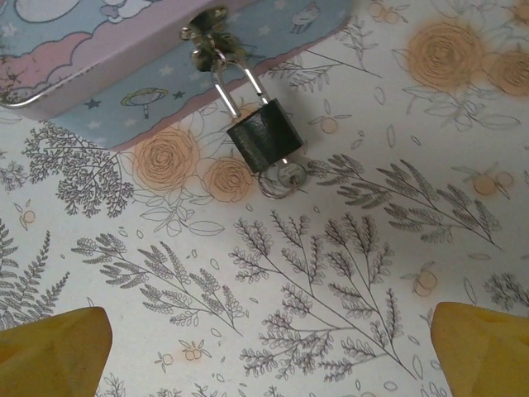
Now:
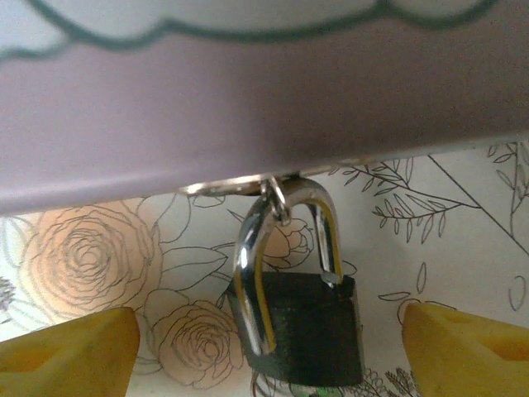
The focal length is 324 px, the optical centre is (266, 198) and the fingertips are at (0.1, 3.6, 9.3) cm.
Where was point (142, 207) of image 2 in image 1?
[180, 125]
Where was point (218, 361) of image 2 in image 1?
[240, 184]
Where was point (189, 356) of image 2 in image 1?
[225, 186]
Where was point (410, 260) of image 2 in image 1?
[317, 100]
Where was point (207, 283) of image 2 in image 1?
[221, 148]
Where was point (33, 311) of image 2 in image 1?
[144, 192]
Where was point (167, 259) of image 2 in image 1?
[199, 144]
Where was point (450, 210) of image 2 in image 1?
[328, 70]
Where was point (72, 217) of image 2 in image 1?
[149, 142]
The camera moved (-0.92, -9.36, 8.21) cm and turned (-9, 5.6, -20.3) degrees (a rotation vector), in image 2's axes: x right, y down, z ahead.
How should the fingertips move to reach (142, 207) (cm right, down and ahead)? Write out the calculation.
Match in image 1: (180, 125)
Lens distortion: small
With the camera's turn undone = (180, 125) rotated by (9, -5.6, 20.3) degrees = (183, 33)
Disparity in y = 33 - 207 = -174 px
Pixels from centre = 33 - 198 = -165 px
Depth = (focal length * move down - pixels from centre * move ahead) / disparity = (324 * (-9.36) - (-165) * 8.21) / (-174) = (-3032.64 - (-1354.65)) / (-174) = -1677.99 / (-174) = 9.6 cm
Right of the camera = (x - centre x) * depth / focal length = (142 - 266) * 9.6 / 324 = -3.7 cm
Down from the camera = (y - centre y) * depth / focal length = (207 - 198) * 9.6 / 324 = 0.3 cm
From the fingertips = (right, down, depth) - fingertips = (-3.7, 0.3, 9.6) - (0.1, 3.6, 9.3) = (-3.8, -3.3, 0.3) cm
Is that point where the fingertips would close? no
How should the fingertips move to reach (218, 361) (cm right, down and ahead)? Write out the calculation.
Match in image 1: (240, 184)
Lens distortion: small
With the camera's turn undone = (240, 184) rotated by (9, -5.6, 20.3) degrees = (223, 119)
Disparity in y = 119 - 361 = -242 px
Pixels from centre = 119 - 198 = -79 px
Depth = (focal length * move down - pixels from centre * move ahead) / disparity = (324 * (-9.36) - (-79) * 8.21) / (-242) = (-3032.64 - (-648.59)) / (-242) = -2384.05 / (-242) = 9.9 cm
Right of the camera = (x - centre x) * depth / focal length = (218 - 266) * 9.9 / 324 = -1.5 cm
Down from the camera = (y - centre y) * depth / focal length = (361 - 198) * 9.9 / 324 = 5.0 cm
From the fingertips = (right, down, depth) - fingertips = (-1.5, 5.0, 9.9) - (0.1, 3.6, 9.3) = (-1.6, 1.4, 0.6) cm
Is that point where the fingertips would close? maybe
